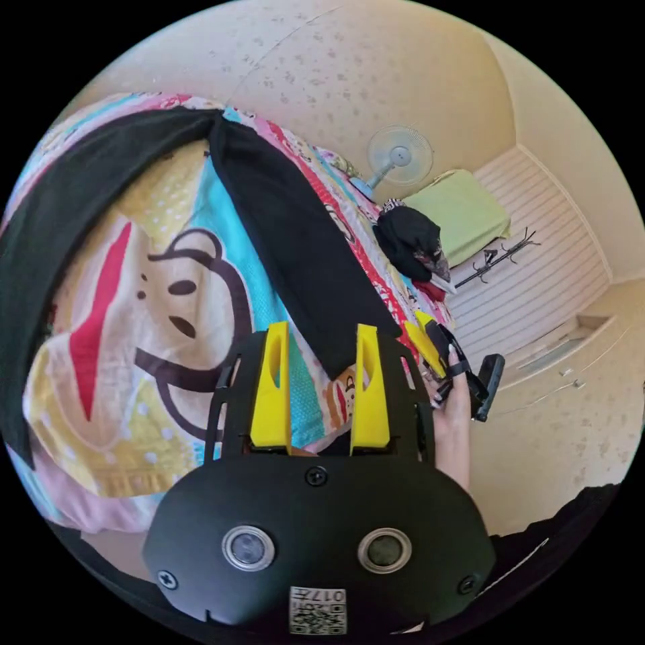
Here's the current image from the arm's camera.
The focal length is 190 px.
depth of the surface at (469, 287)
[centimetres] 215.5
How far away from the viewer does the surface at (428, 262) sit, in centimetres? 90.6
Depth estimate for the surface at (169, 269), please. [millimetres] 170
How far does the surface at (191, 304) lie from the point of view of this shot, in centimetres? 17.4
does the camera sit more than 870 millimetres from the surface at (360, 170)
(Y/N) Y
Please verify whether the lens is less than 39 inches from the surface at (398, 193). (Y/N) N
